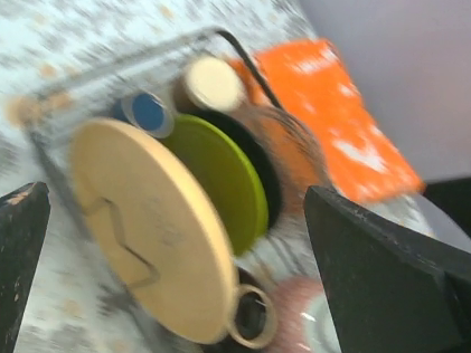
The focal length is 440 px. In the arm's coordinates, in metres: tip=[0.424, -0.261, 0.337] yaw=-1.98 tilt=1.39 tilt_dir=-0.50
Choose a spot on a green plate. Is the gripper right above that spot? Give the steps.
Green plate: pixel (207, 152)
Going straight down, the gripper lands at: (24, 304)
Error right in the image ~ 0.124 m
Error up in the image ~ 0.129 m
Image right, in the arm's axes = (cos(yaw), sin(yaw)) = (cos(-1.98), sin(-1.98)) = (-0.398, -0.917)
Image up, in the arm's axes = (-sin(yaw), cos(yaw)) = (0.917, -0.398)
Move = error right * image right + error up * image up = 0.124 * (-0.398, -0.917) + 0.129 * (0.917, -0.398) = (0.069, -0.165) m
New position = tip + move = (0.424, -0.261) + (0.069, -0.165) = (0.493, -0.426) m
Length of the move = sqrt(0.069**2 + (-0.165)**2) = 0.179 m
Lined up (within 0.02 m)? 0.179 >= 0.02, so no
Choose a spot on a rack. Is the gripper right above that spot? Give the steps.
Rack: pixel (282, 255)
Going straight down, the gripper lands at: (24, 304)
Error right in the image ~ 0.297 m
Error up in the image ~ 0.077 m
Image right, in the arm's axes = (cos(yaw), sin(yaw)) = (cos(-1.98), sin(-1.98)) = (-0.398, -0.917)
Image up, in the arm's axes = (-sin(yaw), cos(yaw)) = (0.917, -0.398)
Move = error right * image right + error up * image up = 0.297 * (-0.398, -0.917) + 0.077 * (0.917, -0.398) = (-0.048, -0.303) m
New position = tip + move = (0.424, -0.261) + (-0.048, -0.303) = (0.376, -0.564) m
Length of the move = sqrt((-0.048)**2 + (-0.303)**2) = 0.307 m
Lined up (within 0.02 m)? 0.307 >= 0.02, so no
